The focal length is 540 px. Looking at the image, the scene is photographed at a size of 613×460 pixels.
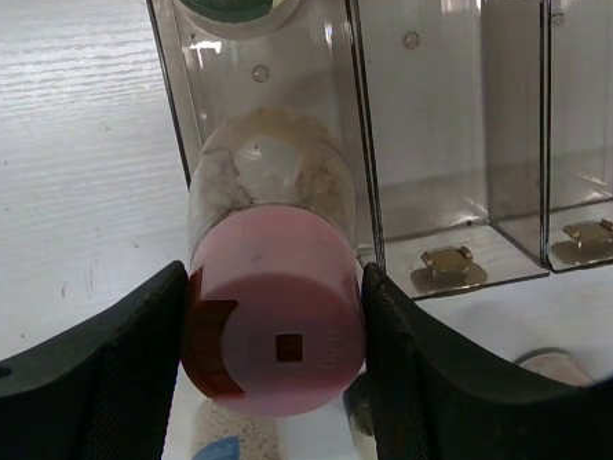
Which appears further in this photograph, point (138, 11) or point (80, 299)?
point (80, 299)

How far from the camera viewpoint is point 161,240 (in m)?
0.301

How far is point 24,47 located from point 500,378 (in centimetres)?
26.7

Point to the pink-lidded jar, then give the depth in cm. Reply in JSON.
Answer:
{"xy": [274, 335], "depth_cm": 12.8}

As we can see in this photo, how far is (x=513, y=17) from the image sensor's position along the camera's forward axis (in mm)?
281

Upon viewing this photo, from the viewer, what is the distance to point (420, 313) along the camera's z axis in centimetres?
10.5

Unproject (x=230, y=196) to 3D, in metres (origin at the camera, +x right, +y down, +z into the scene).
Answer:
(-0.024, -0.011, 0.172)

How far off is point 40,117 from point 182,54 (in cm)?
7.9

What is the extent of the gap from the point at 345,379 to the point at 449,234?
0.653 ft

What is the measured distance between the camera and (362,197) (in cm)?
30.5

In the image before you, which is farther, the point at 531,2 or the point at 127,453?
the point at 531,2

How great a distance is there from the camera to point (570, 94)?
0.300 meters

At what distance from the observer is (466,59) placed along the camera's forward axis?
0.937 ft

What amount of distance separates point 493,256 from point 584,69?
116 millimetres

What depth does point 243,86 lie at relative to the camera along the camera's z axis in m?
0.276

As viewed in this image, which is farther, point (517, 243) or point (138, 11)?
point (517, 243)

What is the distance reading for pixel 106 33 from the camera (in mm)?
258

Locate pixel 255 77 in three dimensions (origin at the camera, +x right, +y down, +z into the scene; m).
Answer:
(-0.026, -0.078, 0.275)
